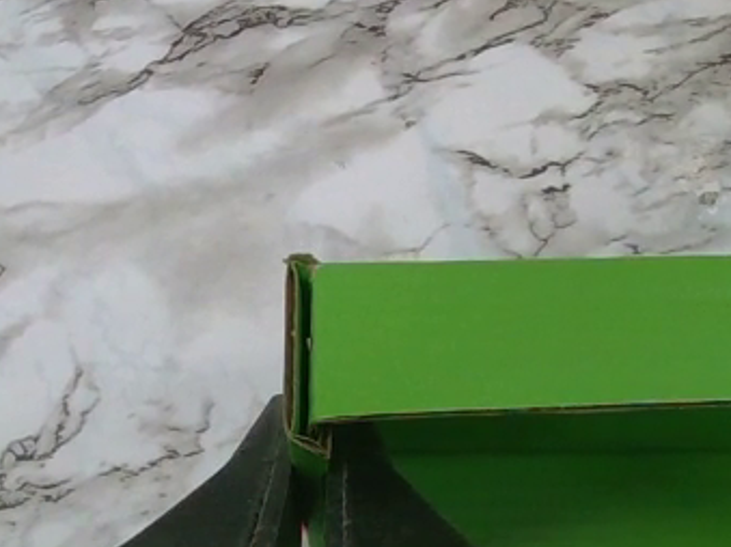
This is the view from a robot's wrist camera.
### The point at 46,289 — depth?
20.3 centimetres.

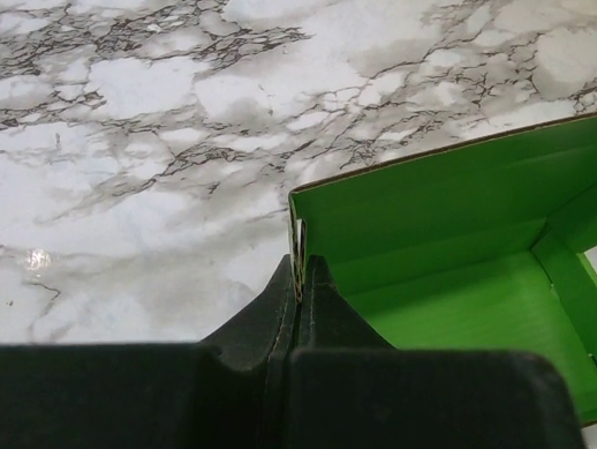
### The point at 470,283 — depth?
20.9 centimetres.

